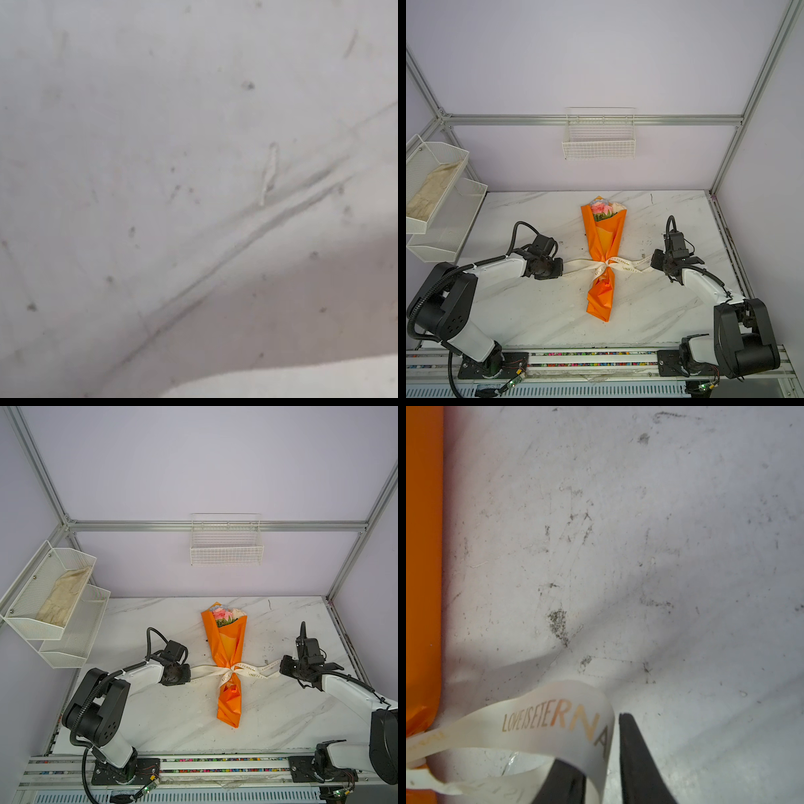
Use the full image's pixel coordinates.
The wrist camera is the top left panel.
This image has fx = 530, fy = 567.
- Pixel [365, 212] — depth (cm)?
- approximately 10.3 centimetres
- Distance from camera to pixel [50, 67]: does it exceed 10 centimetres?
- nope
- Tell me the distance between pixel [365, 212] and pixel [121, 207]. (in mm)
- approximately 46 millimetres
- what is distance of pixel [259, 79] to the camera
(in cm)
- approximately 9.5 centimetres
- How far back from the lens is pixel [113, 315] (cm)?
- approximately 8.8 centimetres
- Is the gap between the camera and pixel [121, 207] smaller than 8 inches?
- yep
